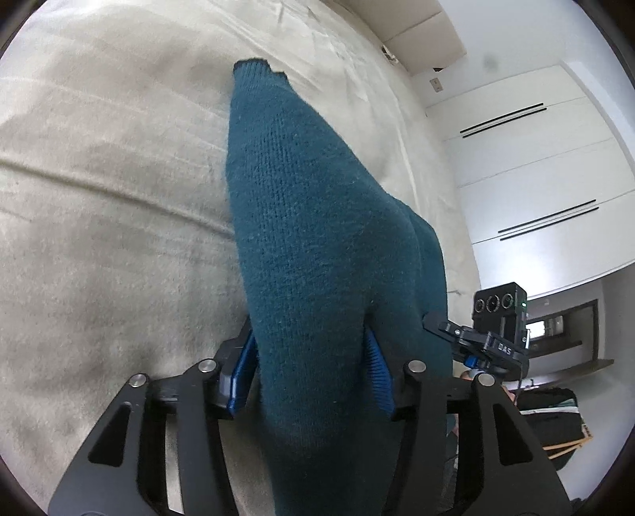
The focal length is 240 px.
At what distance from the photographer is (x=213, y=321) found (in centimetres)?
12.2

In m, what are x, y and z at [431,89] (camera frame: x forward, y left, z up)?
(1.767, -1.189, 1.666)

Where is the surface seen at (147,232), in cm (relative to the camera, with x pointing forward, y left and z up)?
(10.3, 8.1, 1.4)

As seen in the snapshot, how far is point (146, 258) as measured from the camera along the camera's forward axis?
0.101 metres

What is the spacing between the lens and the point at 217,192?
140 millimetres

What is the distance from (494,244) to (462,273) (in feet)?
4.825

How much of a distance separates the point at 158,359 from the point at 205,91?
7.11 inches

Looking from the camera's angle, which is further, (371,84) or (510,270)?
(510,270)

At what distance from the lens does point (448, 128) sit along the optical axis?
6.413ft

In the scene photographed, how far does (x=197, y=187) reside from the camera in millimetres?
130

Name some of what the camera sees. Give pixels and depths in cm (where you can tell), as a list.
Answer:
- teal knitted garment [301, 222]
- cream bed sheet [99, 237]: 8.3 cm

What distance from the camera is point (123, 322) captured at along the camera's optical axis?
0.086 m

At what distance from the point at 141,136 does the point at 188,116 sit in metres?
0.040

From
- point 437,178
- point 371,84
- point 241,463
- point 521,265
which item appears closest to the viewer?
point 241,463

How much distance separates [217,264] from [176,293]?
0.030 meters

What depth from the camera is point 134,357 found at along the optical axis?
0.085 meters

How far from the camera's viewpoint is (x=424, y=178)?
0.567 metres
